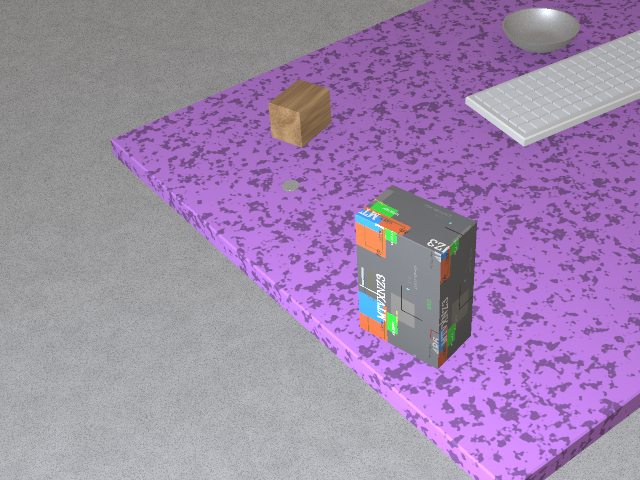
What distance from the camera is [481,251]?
1206 mm

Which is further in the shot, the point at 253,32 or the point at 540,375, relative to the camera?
the point at 253,32

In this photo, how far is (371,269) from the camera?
104.9cm

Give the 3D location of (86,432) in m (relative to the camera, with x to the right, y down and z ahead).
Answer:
(-0.507, 0.418, 2.218)

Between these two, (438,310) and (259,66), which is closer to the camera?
(438,310)

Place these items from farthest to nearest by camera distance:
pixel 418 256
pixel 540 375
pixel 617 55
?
pixel 617 55
pixel 540 375
pixel 418 256

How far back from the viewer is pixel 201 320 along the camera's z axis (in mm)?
2465

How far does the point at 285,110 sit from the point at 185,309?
1.216m

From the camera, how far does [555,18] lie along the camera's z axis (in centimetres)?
158.3

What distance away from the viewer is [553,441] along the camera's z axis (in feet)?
3.238

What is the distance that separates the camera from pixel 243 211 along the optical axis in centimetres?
129.0

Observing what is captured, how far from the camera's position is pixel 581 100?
1410mm

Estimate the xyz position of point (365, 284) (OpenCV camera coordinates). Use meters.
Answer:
(0.048, 0.047, 1.070)

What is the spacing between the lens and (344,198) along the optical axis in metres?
1.299

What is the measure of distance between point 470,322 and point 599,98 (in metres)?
0.488

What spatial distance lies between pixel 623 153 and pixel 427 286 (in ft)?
1.551

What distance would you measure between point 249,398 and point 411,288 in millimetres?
1305

